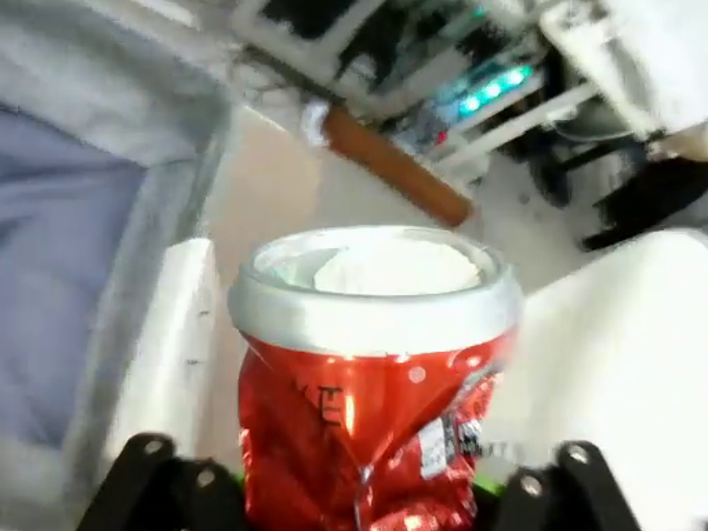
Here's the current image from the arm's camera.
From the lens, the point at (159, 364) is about 11.0 in away.
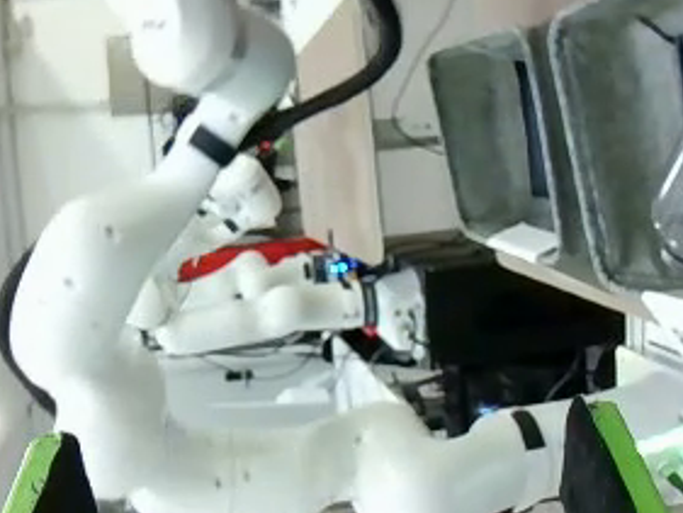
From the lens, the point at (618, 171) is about 26.0 in away.
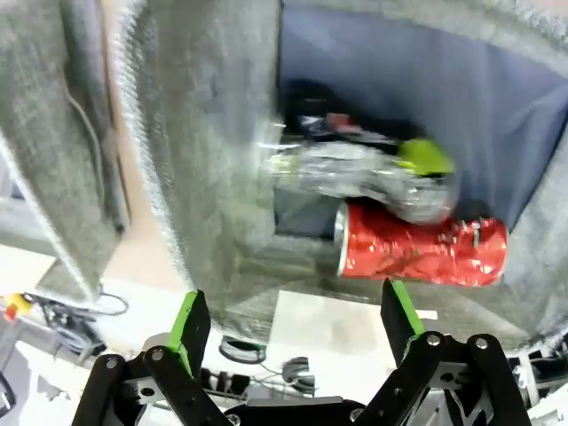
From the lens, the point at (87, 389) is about 3.0 in away.
